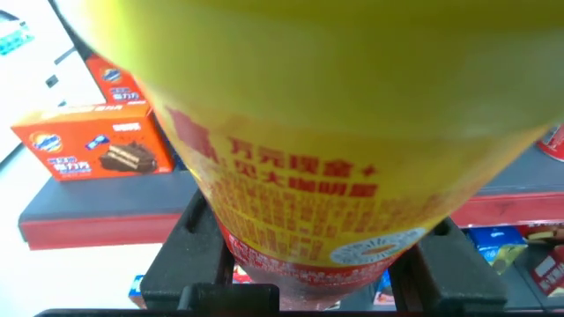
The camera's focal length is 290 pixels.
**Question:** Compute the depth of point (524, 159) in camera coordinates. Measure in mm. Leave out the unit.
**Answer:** 381

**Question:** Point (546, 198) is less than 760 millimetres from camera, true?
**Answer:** yes

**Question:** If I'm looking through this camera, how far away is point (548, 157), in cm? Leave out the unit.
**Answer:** 38.2

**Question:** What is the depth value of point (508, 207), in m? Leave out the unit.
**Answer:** 0.348

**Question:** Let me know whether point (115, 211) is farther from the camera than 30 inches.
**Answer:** no

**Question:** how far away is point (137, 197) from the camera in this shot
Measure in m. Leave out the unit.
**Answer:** 0.379

